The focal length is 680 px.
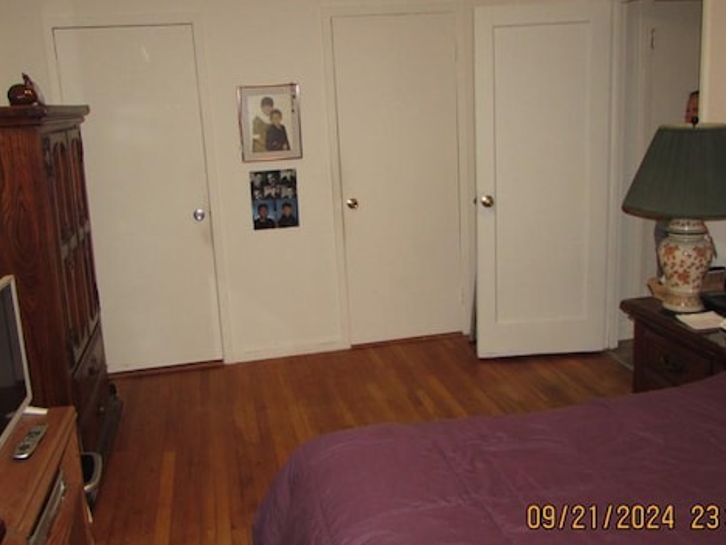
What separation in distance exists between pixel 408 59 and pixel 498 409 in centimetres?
197

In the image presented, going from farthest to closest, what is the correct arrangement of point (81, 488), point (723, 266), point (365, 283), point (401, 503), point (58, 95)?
point (365, 283) > point (58, 95) > point (723, 266) > point (81, 488) > point (401, 503)

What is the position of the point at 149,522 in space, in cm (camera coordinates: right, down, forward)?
(-78, 91, 248)

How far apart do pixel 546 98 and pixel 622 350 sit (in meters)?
1.49

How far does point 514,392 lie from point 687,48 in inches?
81.8

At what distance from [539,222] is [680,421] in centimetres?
209

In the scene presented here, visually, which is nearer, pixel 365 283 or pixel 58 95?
pixel 58 95

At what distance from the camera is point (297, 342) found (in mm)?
4054

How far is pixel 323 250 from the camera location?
13.0ft

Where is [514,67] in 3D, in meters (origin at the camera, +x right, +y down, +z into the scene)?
(0.78, -1.06, 3.51)

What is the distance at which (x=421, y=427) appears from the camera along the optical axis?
1758mm

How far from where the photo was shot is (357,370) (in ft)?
12.5

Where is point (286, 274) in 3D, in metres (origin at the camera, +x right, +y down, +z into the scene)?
(-0.45, 0.01, 3.94)

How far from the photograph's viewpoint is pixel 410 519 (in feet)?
4.54

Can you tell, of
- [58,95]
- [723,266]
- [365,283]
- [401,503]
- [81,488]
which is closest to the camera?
[401,503]

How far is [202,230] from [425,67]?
1.57 meters

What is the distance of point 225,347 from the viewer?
3946 mm

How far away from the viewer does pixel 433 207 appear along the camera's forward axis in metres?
4.04

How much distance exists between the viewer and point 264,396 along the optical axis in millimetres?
3511

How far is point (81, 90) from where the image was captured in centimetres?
346

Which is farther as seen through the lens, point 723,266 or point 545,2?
point 545,2

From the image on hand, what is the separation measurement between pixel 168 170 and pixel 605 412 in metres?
2.68
